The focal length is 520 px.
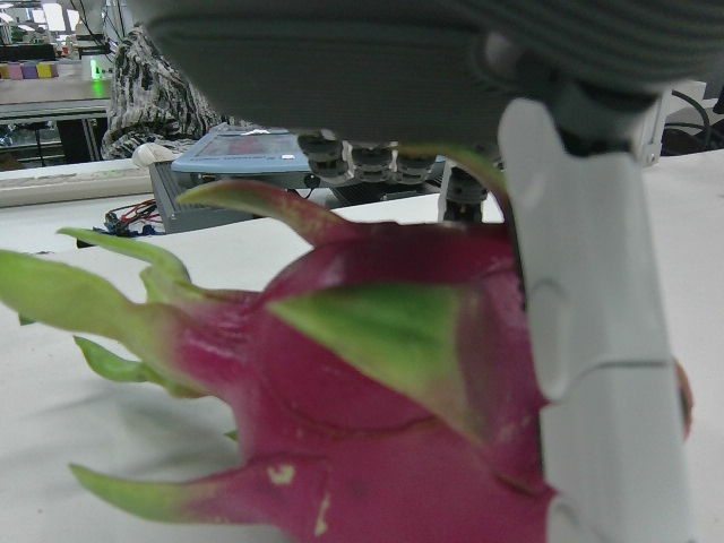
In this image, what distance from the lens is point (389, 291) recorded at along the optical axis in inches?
3.92

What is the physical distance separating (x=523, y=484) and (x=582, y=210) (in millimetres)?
57

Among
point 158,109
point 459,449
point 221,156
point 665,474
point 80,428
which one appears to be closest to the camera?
point 665,474

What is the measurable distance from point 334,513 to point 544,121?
88 millimetres

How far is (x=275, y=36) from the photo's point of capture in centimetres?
7.6

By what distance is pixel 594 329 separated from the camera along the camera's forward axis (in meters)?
0.067

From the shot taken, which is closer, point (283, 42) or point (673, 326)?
point (283, 42)

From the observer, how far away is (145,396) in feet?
0.750

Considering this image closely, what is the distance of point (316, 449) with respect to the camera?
0.112m

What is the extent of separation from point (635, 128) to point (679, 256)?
33.9cm

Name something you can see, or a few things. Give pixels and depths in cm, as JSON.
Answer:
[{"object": "fruit", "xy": [373, 385], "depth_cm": 10.2}]

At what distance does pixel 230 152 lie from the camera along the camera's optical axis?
60.4 centimetres

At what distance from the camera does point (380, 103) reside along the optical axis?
0.086 metres

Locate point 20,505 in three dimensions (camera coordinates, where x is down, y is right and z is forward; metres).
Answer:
(0.080, -0.117, 0.177)

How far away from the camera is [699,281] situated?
0.322m

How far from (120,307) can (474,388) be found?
9.8 cm

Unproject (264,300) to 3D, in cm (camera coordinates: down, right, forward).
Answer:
(0.7, -2.3, 12.1)

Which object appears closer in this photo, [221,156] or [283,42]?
[283,42]
